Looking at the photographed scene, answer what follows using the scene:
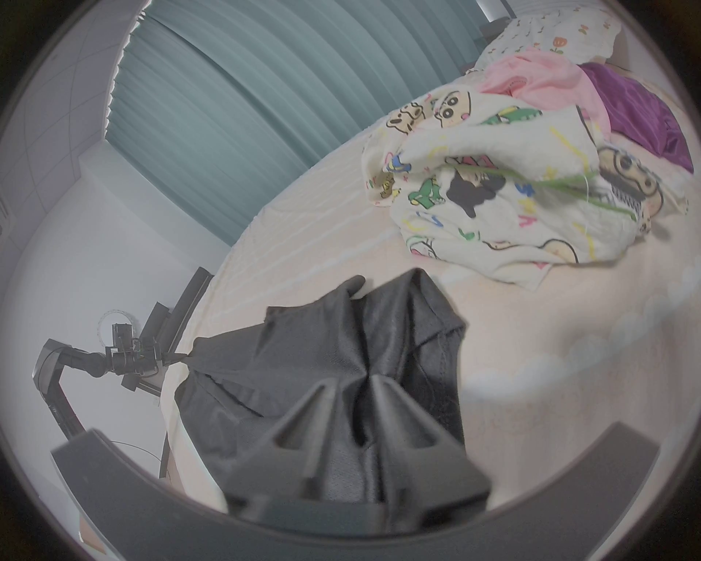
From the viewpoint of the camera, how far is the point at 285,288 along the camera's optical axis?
0.280 meters

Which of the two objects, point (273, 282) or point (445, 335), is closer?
point (445, 335)

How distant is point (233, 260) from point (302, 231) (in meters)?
0.632

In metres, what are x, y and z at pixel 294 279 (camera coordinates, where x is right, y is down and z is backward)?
(-0.085, -0.002, -0.278)

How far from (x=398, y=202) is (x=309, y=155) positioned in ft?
4.784

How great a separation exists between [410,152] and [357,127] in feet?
4.402

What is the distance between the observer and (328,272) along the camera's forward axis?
22.9 cm

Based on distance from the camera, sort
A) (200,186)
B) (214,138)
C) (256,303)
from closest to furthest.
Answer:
1. (256,303)
2. (214,138)
3. (200,186)

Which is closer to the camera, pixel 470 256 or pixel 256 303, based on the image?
pixel 470 256

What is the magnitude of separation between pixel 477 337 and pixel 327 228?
0.886ft

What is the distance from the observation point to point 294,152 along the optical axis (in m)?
1.271

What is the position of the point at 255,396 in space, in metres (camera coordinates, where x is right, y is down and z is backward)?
(-0.109, 0.132, -0.181)

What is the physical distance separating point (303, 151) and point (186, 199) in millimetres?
1634

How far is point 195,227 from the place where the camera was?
1966 millimetres

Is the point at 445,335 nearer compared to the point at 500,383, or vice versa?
the point at 500,383

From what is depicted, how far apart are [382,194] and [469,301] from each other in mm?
186

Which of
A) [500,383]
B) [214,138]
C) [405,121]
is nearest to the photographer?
[500,383]

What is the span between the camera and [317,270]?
0.817ft

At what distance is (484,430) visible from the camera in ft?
0.214

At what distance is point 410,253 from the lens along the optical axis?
0.164 m

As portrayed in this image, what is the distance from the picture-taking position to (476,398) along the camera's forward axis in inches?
3.04

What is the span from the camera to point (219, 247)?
2.236 metres

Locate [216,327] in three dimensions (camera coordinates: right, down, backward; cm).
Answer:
(-34.5, 12.0, -41.8)
